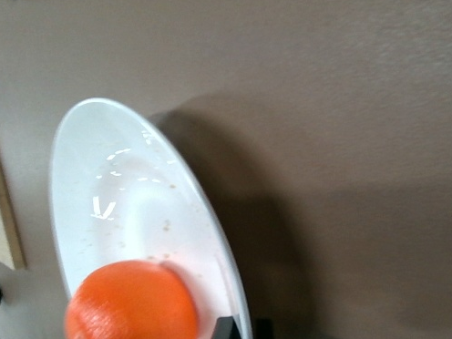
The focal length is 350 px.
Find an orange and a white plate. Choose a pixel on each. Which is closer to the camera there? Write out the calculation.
Orange: pixel (132, 314), depth ≈ 17.8 cm
White plate: pixel (128, 200), depth ≈ 23.5 cm
Comparison: 17.8 < 23.5
Answer: orange
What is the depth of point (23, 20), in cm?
33.6
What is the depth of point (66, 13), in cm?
26.4
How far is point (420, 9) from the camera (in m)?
0.100
